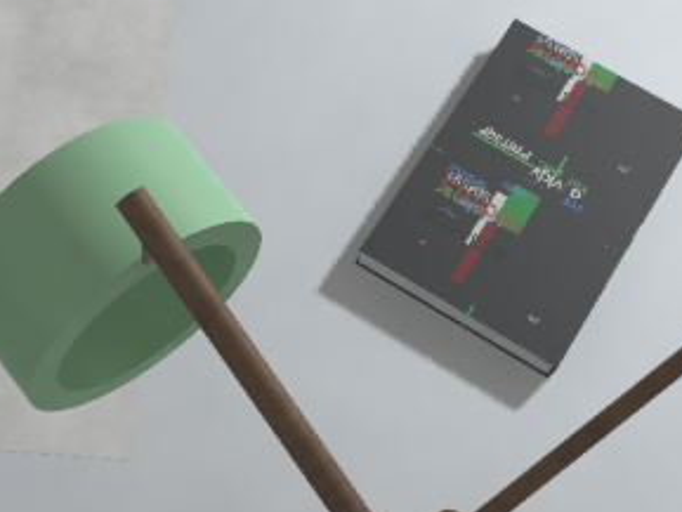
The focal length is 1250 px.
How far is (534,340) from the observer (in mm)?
758

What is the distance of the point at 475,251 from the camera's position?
77.8 cm

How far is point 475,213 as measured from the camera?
78.9 centimetres

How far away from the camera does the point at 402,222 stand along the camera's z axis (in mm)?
780

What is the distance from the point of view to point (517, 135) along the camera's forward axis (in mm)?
816

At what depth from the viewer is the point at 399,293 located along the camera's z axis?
2.563ft

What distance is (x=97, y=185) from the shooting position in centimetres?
39.3

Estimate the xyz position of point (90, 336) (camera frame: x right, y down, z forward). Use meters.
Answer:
(-0.093, 0.030, 0.461)

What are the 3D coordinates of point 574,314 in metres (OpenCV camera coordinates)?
(0.139, 0.036, 0.768)

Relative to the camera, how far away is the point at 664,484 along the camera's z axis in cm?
75.1
